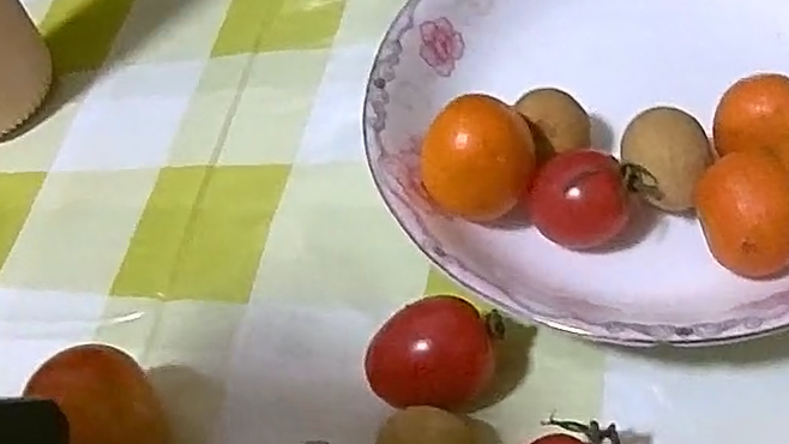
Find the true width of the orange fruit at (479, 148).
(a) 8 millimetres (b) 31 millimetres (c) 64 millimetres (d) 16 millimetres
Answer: (b)
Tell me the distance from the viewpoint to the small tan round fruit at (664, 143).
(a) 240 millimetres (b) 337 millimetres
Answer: (a)
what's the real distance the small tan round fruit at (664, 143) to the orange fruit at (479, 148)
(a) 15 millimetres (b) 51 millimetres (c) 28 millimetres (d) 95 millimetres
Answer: (b)
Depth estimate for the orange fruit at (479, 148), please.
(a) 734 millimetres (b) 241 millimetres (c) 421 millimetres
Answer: (b)
